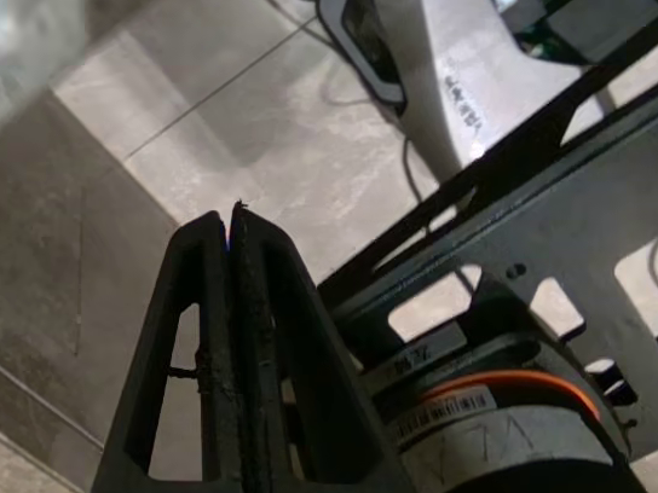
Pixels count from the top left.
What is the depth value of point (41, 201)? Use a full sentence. From the lens, point (41, 201) is about 0.825 meters away.
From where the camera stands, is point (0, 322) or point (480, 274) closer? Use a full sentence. Comparing how far point (0, 322) and point (480, 274) are from the camera, the nearer is point (480, 274).
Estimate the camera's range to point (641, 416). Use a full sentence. Point (641, 416) is at a depth of 0.324 meters.
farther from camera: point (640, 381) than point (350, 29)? No.
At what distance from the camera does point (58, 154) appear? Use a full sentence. From where the picture was taken, point (58, 154) is about 0.947 meters away.
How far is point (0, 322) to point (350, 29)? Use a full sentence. Measured point to point, point (0, 322) and point (350, 29) are 0.498 meters apart.
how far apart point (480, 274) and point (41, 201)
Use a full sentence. The distance from point (480, 274) to point (41, 201) is 0.666 meters.
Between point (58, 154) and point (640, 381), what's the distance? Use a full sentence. Between point (58, 154) and point (640, 381), the distance is 0.794 meters.
